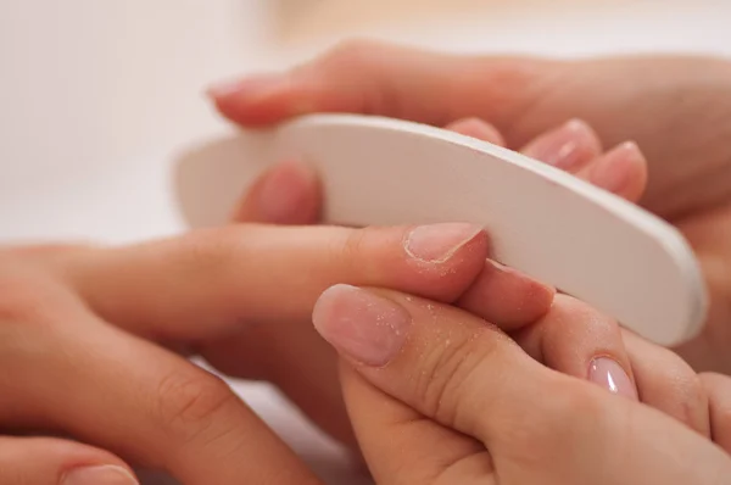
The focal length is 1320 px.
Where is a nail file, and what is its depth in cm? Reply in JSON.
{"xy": [479, 195], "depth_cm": 33.8}
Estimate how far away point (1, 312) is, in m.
0.405
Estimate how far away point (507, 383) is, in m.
0.331
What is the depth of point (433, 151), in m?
0.349
